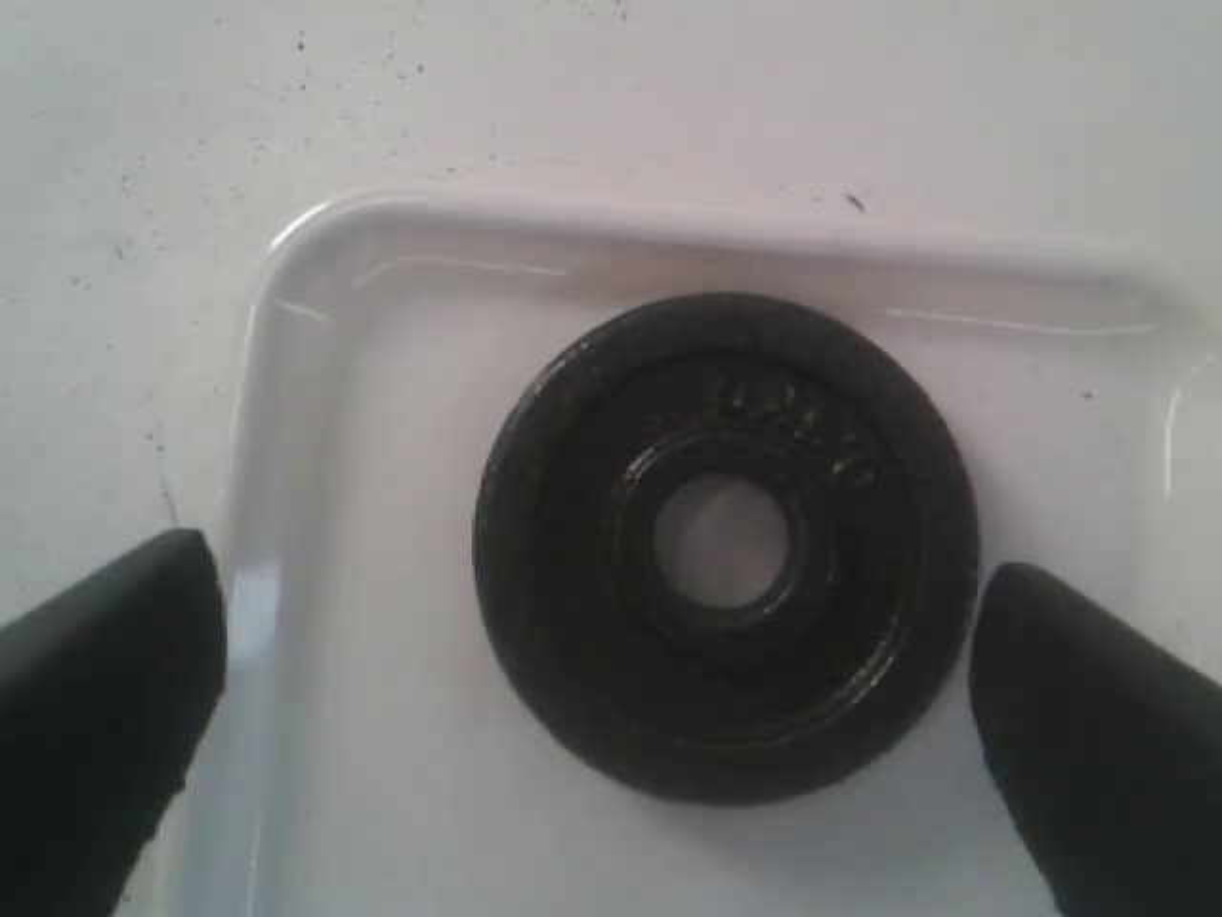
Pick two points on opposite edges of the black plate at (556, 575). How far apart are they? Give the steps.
Actual size ≈ 8.6 cm
Edge pixels: (725, 295), (725, 803)
Size in the image = 803 - 295 = 508 px
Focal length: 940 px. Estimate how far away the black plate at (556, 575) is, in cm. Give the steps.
Depth = focal length × actual size / size in the image = 940 × 8.6 / 508 = 15.9 cm
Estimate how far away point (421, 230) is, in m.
0.183
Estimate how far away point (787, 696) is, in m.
0.160
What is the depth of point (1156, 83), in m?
0.180
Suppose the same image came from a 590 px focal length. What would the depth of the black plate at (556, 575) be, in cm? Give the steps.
Depth = focal length × actual size / size in the image = 590 × 8.6 / 508 = 10.0 cm
